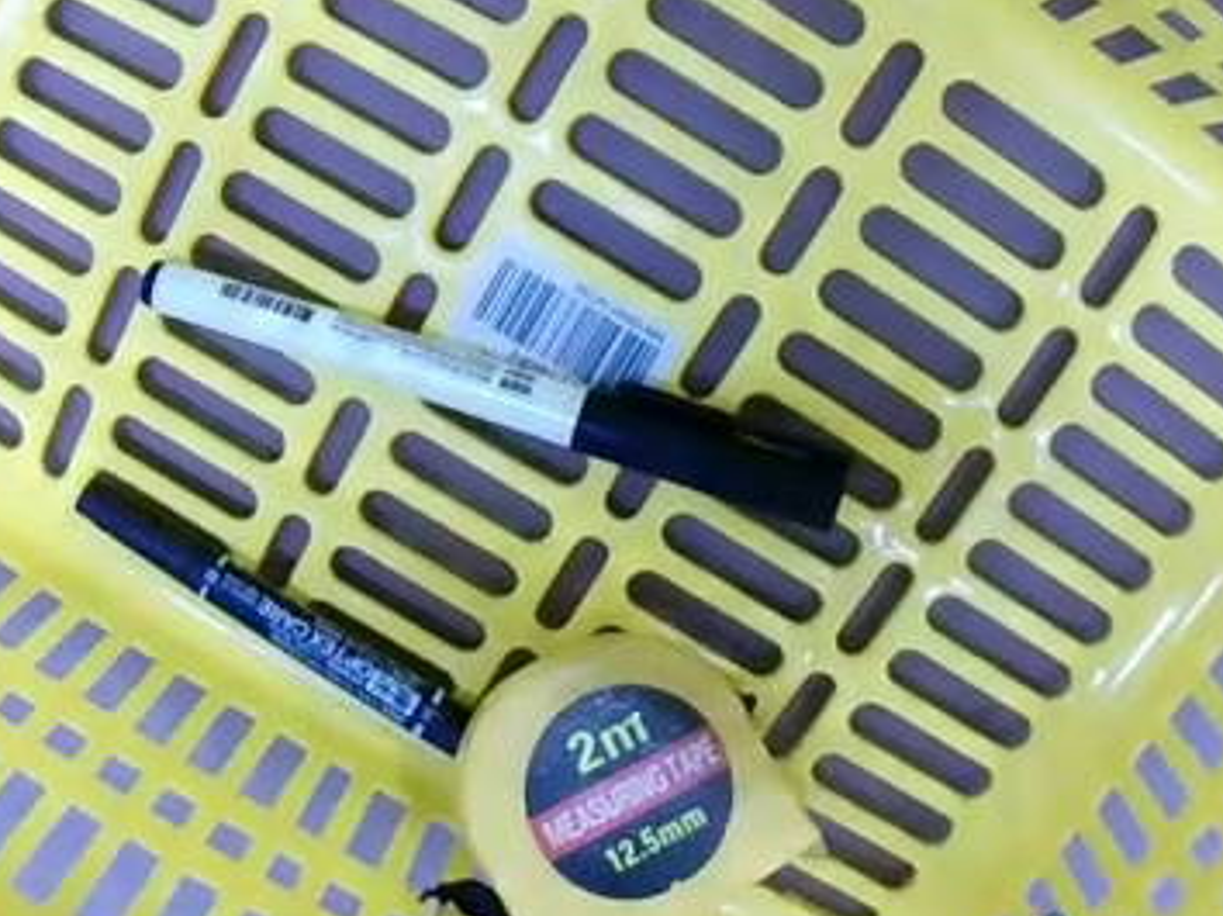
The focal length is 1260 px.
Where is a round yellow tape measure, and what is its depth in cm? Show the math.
Position in the image: (627, 796)
Opposite edges: (484, 871), (746, 716)
Size in pixels = sqrt((746 - 484)^2 + (871 - 716)^2) = 304 px
True size ≈ 5.7 cm
Distance = focal length * true size / size in pixels = 1260 * 5.7 / 304 = 23.6 cm
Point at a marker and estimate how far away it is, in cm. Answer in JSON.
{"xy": [644, 426], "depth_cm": 22.3}
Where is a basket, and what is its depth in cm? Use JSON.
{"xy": [1210, 139], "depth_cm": 20.0}
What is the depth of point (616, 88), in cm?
21.5
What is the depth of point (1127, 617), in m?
0.244
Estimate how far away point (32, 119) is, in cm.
21.9
